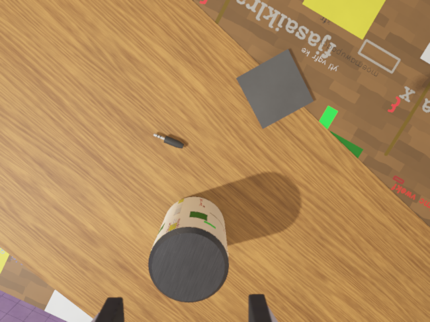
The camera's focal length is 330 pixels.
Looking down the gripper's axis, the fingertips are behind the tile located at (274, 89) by 275 millimeters.
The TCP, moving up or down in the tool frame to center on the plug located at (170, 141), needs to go 32 millimeters up.
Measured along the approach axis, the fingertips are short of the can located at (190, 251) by 168 millimeters.
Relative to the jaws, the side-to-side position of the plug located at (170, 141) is 37 millimeters left.
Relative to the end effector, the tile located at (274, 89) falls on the right.
